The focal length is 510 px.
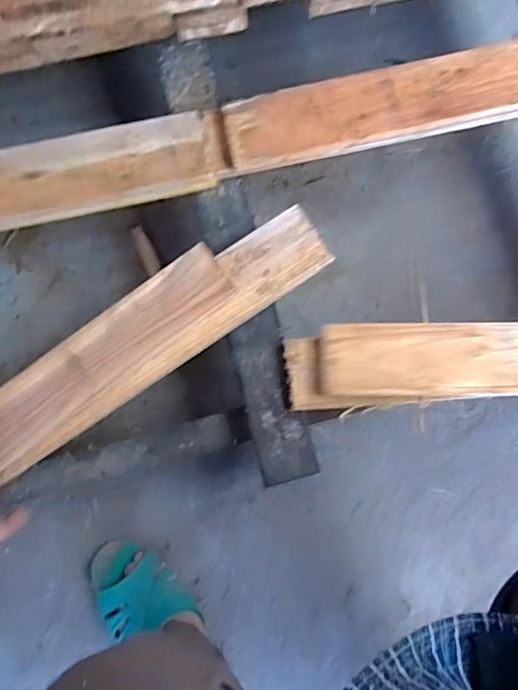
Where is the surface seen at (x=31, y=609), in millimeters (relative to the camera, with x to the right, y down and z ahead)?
(-274, 320, 615)

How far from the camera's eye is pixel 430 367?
493 millimetres

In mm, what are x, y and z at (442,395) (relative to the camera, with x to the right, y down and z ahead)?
(184, 51, 499)

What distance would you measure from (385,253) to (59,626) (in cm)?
62.0

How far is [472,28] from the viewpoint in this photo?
0.758 metres

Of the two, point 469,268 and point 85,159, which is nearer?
point 85,159

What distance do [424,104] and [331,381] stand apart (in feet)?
1.042

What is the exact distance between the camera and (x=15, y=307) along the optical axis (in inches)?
25.96

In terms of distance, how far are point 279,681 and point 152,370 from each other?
0.401m

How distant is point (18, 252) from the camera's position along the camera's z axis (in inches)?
26.64

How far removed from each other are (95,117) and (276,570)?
0.650 meters

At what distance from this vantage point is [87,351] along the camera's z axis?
0.502 meters

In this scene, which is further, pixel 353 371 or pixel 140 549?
pixel 140 549

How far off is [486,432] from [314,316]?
26.7cm

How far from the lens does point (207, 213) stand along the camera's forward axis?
21.98 inches

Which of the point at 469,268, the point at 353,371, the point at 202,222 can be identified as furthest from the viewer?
the point at 469,268

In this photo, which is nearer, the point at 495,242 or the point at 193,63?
the point at 193,63

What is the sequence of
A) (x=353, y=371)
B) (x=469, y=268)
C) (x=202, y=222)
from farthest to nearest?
(x=469, y=268) > (x=202, y=222) > (x=353, y=371)

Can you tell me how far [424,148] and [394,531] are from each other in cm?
51.6

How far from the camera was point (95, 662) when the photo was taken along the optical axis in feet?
0.817

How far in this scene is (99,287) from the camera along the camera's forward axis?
26.69 inches

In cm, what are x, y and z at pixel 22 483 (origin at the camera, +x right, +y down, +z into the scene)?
(-25.1, 14.9, 54.7)

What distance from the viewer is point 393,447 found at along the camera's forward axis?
635 mm
